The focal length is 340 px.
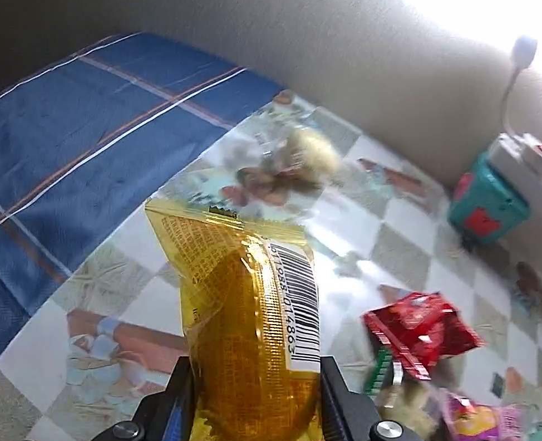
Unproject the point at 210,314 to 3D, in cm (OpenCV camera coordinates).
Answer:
(-1.9, 2.9, 10.1)

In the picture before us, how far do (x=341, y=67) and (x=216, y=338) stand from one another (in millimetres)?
400

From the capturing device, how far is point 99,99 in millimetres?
335

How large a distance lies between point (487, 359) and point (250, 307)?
298mm

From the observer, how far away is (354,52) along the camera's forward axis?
38.3 centimetres

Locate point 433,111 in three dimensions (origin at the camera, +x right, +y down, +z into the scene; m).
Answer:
(0.202, -0.143, 0.381)

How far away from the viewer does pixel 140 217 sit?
252 mm

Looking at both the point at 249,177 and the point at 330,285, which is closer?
the point at 330,285

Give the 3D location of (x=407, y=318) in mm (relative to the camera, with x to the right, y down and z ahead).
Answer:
(104, 71, 236)

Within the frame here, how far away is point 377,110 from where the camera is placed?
16.40 inches

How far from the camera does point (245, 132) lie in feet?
1.170

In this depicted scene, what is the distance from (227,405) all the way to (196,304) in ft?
0.112

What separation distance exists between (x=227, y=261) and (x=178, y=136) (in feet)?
0.821

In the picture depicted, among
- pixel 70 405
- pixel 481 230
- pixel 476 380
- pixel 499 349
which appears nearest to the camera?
pixel 70 405

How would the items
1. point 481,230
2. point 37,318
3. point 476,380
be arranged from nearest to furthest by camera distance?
point 37,318 → point 476,380 → point 481,230

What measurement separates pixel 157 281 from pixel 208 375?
14.2 centimetres

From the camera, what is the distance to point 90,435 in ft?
0.481

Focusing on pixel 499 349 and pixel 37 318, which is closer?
pixel 37 318

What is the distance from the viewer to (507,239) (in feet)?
1.348

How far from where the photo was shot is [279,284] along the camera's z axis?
4.22 inches

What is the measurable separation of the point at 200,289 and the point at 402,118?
388 millimetres

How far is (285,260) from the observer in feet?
0.376

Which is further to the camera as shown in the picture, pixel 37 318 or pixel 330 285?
pixel 330 285
